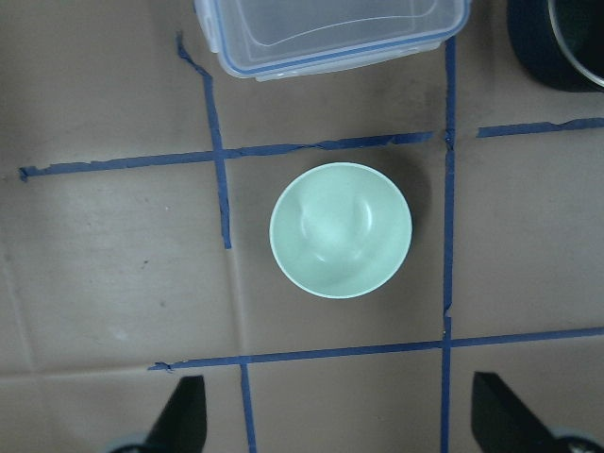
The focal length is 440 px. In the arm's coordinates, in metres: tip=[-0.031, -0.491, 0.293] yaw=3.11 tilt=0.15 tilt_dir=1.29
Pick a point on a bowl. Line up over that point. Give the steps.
Bowl: at (341, 221)
Where the gripper would land: (327, 217)
Error right in the image ≈ 0.014 m
Error up in the image ≈ -0.004 m
Image right, in the arm's axes = (cos(yaw), sin(yaw)) = (cos(3.11), sin(3.11)) = (-1.000, 0.032)
Image up, in the arm's axes = (-sin(yaw), cos(yaw)) = (-0.032, -1.000)
Move = error right * image right + error up * image up = 0.014 * (-1.000, 0.032) + (-0.004) * (-0.032, -1.000) = (-0.014, 0.004) m
New position = tip + move = (-0.031, -0.491) + (-0.014, 0.004) = (-0.045, -0.487) m
Length of the move = sqrt((-0.014)^2 + 0.004^2) = 0.015 m
Lined up already (within 0.02 m)? 0.015 < 0.02, so yes
